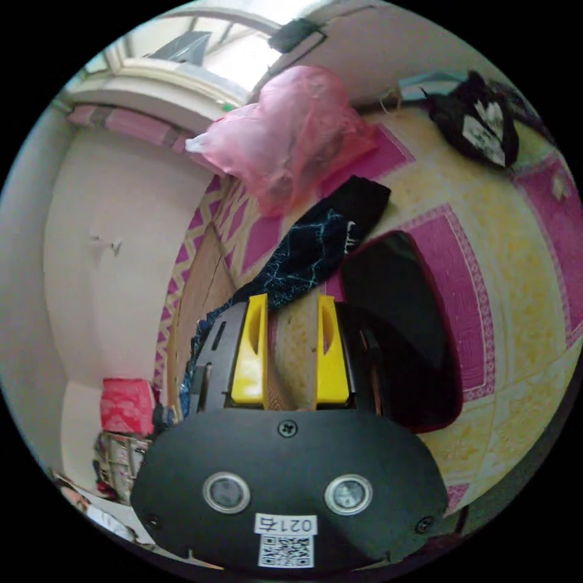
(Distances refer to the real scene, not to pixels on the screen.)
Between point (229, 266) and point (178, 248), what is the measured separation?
1.361 m

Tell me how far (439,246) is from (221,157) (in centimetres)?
49.2

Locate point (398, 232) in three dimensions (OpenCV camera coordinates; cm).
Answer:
(12.5, -7.5, 17.4)

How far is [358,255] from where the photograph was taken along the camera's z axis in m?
0.207

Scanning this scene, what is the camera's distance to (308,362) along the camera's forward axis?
23.7 centimetres

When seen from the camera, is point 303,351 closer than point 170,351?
Yes

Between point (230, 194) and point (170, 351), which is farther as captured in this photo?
point (170, 351)

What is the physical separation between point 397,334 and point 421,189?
0.629ft

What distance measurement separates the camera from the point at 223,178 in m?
1.359

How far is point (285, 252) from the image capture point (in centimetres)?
32.3

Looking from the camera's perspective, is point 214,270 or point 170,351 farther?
point 170,351

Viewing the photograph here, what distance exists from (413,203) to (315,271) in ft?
0.560

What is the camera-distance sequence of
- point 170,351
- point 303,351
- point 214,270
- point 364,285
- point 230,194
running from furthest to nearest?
point 170,351
point 230,194
point 214,270
point 303,351
point 364,285

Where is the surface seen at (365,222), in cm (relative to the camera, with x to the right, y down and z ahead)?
(9.7, -9.7, 20.6)

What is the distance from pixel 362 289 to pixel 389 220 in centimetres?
10.3

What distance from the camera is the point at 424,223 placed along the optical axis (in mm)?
158

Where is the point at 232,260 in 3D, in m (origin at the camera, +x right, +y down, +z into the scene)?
(-0.218, -0.125, 0.594)

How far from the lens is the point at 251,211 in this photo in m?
0.611

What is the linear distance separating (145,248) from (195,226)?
1.886 ft

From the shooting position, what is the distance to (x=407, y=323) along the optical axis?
146 millimetres

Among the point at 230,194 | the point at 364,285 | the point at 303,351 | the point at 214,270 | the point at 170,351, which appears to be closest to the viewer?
the point at 364,285

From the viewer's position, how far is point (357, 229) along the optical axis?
0.210 m

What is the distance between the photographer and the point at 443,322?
0.121 m
